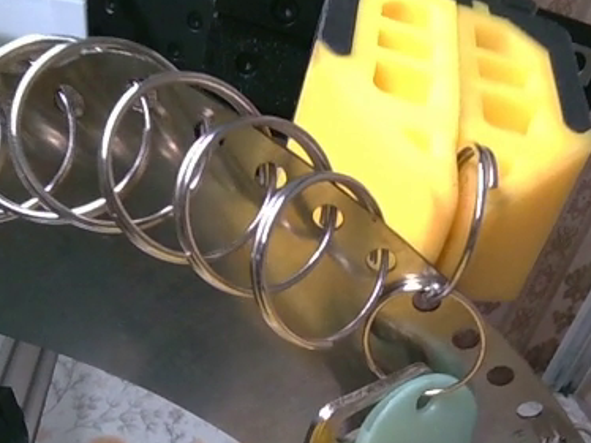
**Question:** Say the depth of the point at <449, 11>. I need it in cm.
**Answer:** 12.3 cm

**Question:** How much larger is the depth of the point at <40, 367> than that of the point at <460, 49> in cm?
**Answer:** 55.9 cm

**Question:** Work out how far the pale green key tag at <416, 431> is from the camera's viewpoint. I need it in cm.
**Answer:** 9.6 cm

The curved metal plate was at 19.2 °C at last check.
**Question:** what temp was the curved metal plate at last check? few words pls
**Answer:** 19.2 °C

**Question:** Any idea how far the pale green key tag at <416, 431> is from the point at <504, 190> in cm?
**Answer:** 4.0 cm

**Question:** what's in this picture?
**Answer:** A curved metal plate with a row of holes holding several metal rings, with a pale green tag hanging from one ring and chunky yellow parts with black edges behind it.

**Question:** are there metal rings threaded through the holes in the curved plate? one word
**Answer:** Yes

